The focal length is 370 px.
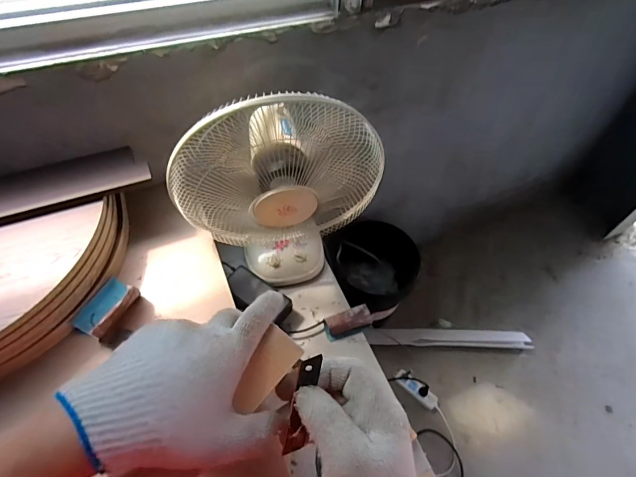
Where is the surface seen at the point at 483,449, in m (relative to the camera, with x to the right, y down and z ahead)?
(0.598, 0.764, 1.356)

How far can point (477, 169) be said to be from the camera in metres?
1.55

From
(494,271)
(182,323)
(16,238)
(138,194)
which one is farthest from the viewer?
(494,271)

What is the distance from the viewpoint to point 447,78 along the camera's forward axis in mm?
1135

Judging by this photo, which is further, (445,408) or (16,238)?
(445,408)

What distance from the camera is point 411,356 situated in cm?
144.7

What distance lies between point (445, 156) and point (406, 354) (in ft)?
2.51

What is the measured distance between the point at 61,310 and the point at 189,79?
51.3 cm

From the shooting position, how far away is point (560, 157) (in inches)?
68.45

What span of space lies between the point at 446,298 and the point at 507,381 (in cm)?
39.6

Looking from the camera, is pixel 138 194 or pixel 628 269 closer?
pixel 138 194

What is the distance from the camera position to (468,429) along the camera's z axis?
4.582 ft

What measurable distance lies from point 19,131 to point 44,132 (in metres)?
0.04

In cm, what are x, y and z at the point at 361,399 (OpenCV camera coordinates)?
(3.3, 12.1, 28.1)

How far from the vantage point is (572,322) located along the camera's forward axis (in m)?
1.61

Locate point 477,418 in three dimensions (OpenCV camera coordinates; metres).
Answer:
(0.597, 0.673, 1.403)

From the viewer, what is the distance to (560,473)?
133.5cm

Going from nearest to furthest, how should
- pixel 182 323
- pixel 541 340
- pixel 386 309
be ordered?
pixel 182 323, pixel 386 309, pixel 541 340

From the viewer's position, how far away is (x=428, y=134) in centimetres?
127.5

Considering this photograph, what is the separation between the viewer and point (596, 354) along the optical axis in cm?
153.2

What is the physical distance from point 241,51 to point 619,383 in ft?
5.91

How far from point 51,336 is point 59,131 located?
1.371 ft
